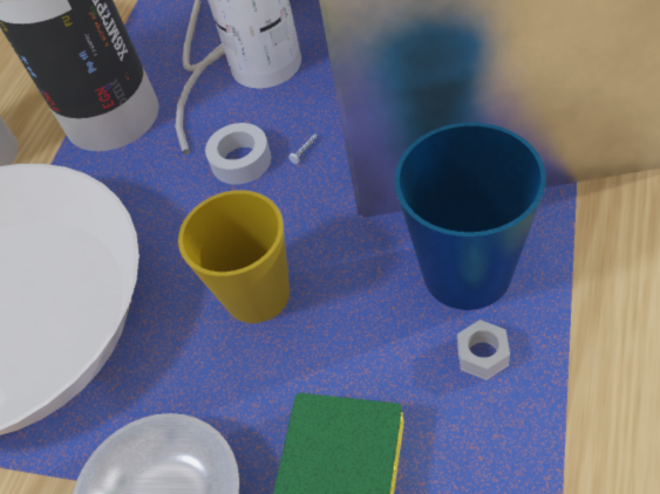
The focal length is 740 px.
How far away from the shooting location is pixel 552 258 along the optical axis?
0.537 meters

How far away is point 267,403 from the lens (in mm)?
502

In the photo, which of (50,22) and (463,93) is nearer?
(463,93)

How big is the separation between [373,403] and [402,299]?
98 millimetres

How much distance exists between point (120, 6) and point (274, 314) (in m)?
0.432

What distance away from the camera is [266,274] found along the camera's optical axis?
1.605ft

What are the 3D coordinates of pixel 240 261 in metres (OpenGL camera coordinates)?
(-0.066, -0.011, -0.557)

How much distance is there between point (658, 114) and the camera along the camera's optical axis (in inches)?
20.61

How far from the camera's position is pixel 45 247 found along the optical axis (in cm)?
60.8

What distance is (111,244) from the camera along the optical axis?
590mm

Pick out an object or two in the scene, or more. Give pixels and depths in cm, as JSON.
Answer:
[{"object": "cup", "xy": [469, 198], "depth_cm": 52.5}, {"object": "sponge", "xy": [334, 489], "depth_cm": 43.4}]

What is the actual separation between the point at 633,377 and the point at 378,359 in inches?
6.61

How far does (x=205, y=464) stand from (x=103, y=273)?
188 millimetres

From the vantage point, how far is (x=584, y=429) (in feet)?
1.511

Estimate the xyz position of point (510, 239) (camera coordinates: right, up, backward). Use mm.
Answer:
(108, 4, -444)

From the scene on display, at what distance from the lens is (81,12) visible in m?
0.571
